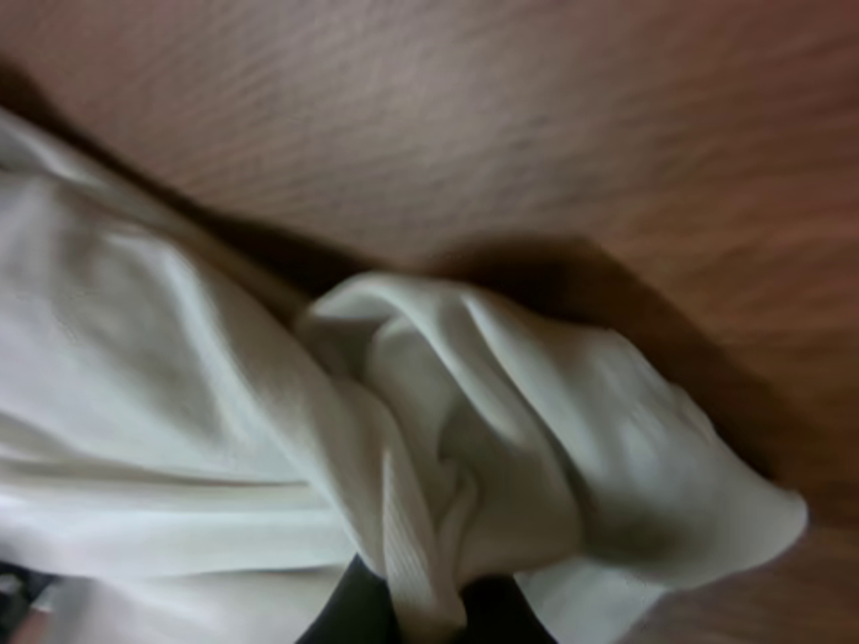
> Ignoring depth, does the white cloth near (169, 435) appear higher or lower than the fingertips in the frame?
higher
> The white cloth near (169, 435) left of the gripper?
yes
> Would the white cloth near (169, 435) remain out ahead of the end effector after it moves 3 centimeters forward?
no
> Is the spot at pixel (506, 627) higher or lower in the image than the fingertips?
lower
